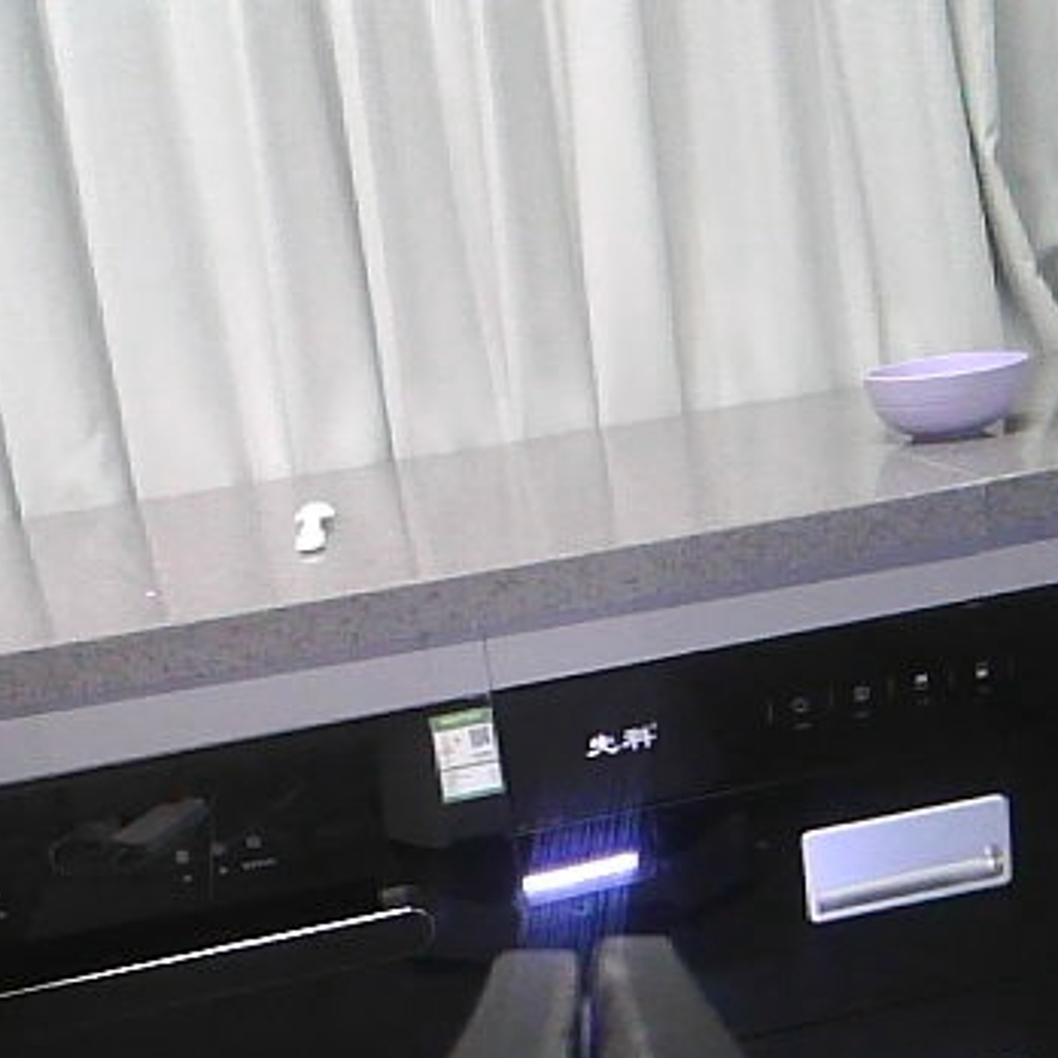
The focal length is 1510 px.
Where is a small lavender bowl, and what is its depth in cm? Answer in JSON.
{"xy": [934, 396], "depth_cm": 120.9}
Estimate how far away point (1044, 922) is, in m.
1.188
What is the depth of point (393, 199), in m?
1.549
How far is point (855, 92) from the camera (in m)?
1.624
